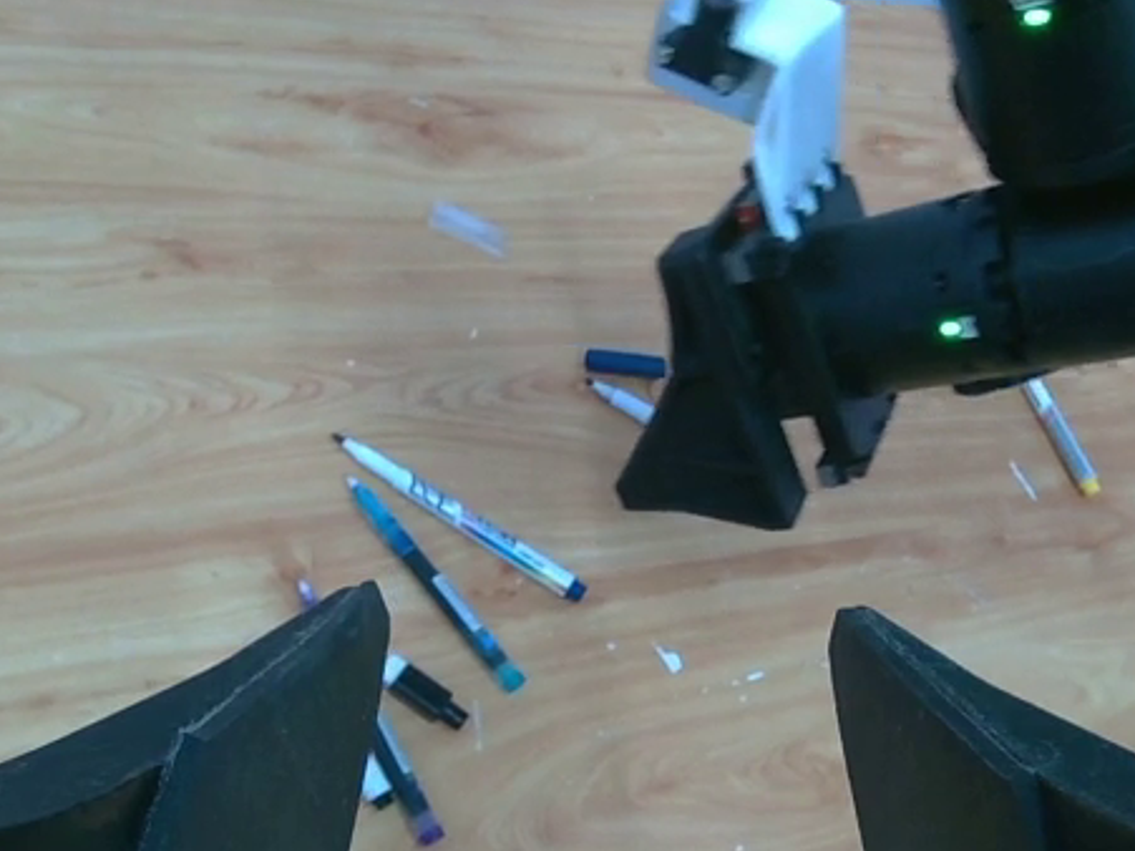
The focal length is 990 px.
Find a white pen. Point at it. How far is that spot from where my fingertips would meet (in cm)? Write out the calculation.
Where the fingertips would meet: at (604, 620), depth: about 14.9 cm
White pen: at (529, 562), depth: about 44.3 cm
Ahead = object depth - fingertip depth = 44.3 - 14.9 = 29.4 cm
Right of the fingertips: about -3.5 cm
Down from the fingertips: about 1.1 cm
Distance = sqrt(ahead^2 + right^2 + down^2) = sqrt(29.4^2 + (-3.5)^2 + 1.1^2) = 29.6 cm
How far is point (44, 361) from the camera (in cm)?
42.9
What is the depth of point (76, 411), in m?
0.423
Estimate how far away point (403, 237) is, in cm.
51.5
